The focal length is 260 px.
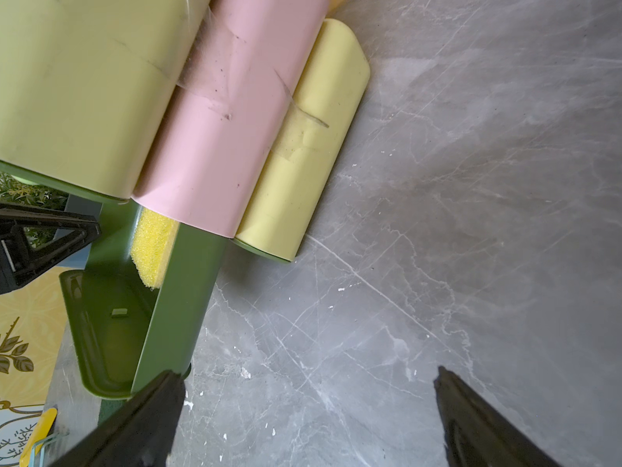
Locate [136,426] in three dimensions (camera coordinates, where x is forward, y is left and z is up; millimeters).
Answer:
(72, 50, -51)

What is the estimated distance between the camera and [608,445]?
0.131 metres

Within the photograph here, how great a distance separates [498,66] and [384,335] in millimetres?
215

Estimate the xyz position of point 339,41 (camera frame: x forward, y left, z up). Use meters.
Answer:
(0.222, -0.024, 0.151)

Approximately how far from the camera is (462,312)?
17.9 centimetres

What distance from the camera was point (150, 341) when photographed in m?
0.167

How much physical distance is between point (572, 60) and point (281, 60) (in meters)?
0.202

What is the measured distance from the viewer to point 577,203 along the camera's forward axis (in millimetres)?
164

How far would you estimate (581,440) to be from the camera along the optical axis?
136mm

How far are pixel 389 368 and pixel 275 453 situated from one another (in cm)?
12.6

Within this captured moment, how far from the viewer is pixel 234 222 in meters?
0.190

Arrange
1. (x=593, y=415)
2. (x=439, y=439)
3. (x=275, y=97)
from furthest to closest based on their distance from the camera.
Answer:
(x=275, y=97) → (x=439, y=439) → (x=593, y=415)

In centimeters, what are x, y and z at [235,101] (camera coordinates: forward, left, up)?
(17.3, 5.0, 8.2)

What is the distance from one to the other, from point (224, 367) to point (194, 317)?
12.7cm

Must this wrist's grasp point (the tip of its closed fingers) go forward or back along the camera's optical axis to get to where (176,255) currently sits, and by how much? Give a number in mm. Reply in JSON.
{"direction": "forward", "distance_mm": 73}

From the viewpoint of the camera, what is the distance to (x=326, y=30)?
0.221 metres

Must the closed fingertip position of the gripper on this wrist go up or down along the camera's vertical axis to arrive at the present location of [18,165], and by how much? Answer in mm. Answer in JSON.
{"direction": "up", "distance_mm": 77}

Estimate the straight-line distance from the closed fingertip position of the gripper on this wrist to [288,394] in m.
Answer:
0.160

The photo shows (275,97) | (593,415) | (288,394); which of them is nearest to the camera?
(593,415)

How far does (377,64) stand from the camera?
28.3 cm

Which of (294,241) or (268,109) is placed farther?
(294,241)

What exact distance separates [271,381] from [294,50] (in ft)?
0.875

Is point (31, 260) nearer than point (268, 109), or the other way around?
point (268, 109)

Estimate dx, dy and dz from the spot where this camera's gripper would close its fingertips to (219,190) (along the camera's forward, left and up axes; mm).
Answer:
(79, 58, 78)

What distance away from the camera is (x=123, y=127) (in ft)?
0.419

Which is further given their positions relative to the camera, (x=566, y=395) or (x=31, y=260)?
(x=31, y=260)

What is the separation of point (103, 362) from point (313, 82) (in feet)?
0.864
